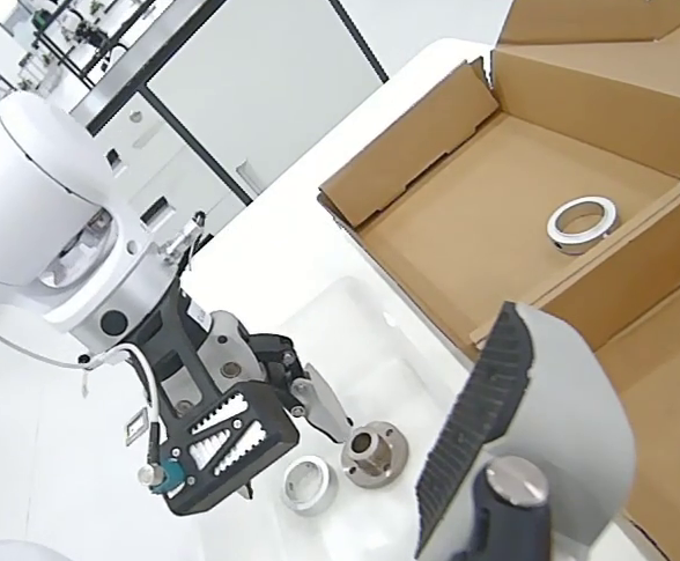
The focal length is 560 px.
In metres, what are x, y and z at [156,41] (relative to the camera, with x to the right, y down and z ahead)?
(-0.347, -0.445, 1.018)

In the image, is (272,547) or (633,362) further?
(272,547)

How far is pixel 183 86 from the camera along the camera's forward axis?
3.294ft

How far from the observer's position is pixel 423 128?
646 millimetres

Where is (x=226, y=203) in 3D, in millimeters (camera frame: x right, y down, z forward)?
(-246, -157, 1136)

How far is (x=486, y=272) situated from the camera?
1.692ft

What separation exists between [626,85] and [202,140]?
0.763 meters

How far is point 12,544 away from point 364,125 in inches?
26.53

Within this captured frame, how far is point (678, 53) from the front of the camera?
1.716ft

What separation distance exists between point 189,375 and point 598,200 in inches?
14.38

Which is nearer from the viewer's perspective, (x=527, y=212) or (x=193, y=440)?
(x=193, y=440)

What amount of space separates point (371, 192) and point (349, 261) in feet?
0.270

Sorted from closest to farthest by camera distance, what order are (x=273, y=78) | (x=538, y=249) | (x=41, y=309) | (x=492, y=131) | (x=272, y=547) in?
(x=41, y=309) < (x=272, y=547) < (x=538, y=249) < (x=492, y=131) < (x=273, y=78)

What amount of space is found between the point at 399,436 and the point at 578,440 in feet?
1.208

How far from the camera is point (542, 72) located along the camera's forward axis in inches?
22.55

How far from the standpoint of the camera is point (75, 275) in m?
0.283

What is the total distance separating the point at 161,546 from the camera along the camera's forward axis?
1.439m

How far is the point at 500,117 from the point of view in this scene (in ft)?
2.151

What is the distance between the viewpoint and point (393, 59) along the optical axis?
2.510 m

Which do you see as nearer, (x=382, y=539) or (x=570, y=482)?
(x=570, y=482)

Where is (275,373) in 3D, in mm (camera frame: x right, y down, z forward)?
(-44, 59, 346)

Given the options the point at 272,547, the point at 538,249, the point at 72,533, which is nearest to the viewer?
the point at 272,547

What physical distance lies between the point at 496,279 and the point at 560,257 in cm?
5.1
